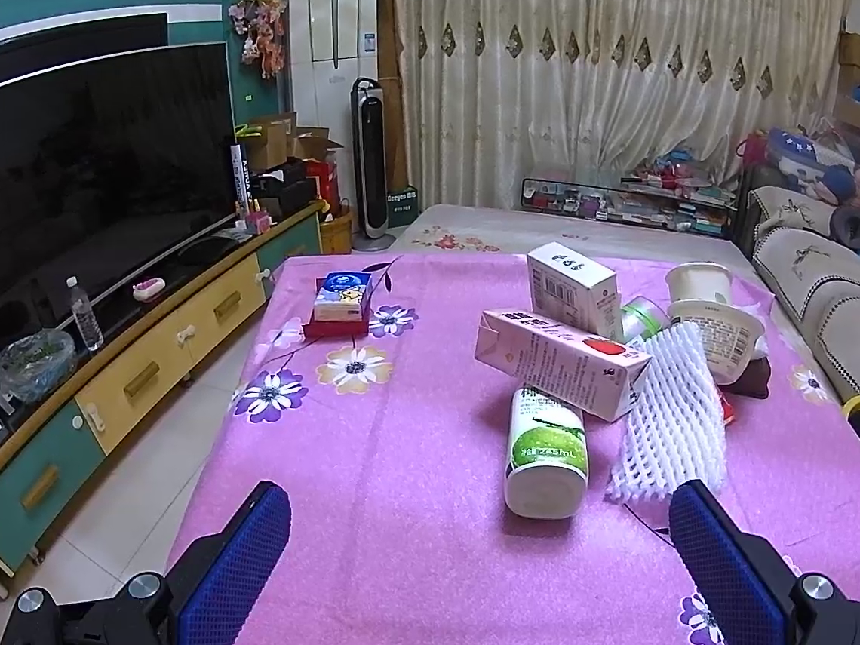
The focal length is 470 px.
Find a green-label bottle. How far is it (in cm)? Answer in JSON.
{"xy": [545, 456], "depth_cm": 26.5}
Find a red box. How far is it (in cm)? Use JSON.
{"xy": [336, 329], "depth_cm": 46.6}
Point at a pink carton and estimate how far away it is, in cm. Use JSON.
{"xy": [560, 362], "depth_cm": 30.3}
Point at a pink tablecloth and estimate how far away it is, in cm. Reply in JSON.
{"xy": [402, 543], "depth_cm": 27.6}
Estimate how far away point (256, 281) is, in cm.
174.9
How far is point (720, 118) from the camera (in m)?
2.255
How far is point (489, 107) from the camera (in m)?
2.568
